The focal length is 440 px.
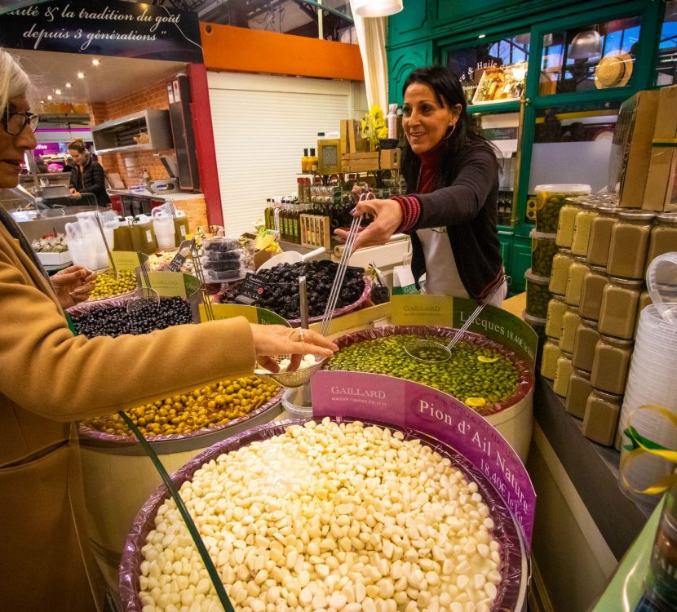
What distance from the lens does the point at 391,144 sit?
362 centimetres

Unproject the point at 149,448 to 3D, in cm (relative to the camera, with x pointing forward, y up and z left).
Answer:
(81, -26, 34)

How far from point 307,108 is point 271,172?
51.6 inches

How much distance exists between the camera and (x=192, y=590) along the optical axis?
29.7 inches

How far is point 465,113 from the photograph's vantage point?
1816mm

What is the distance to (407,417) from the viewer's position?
1.10 m

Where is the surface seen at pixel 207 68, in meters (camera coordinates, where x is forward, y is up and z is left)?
(6.23, 3.33, 1.84)

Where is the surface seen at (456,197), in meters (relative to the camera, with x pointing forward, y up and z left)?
(1.38, 0.34, -0.37)

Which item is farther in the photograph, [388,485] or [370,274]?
[370,274]

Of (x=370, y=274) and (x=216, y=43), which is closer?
(x=370, y=274)

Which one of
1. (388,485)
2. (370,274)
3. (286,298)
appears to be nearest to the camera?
(388,485)

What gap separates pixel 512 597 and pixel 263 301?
1347mm

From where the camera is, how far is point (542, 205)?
1.16 m

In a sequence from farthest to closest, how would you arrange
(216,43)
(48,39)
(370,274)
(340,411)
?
(216,43) > (48,39) > (370,274) > (340,411)

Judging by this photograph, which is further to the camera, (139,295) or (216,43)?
(216,43)

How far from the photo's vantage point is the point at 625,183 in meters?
0.85

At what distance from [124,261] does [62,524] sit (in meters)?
1.80

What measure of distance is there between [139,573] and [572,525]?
93cm

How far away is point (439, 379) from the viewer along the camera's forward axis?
1312 mm

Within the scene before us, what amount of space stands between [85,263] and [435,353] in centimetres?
232

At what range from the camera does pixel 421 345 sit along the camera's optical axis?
1538 mm

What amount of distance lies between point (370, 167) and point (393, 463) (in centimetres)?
278

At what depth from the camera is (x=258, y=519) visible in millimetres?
911
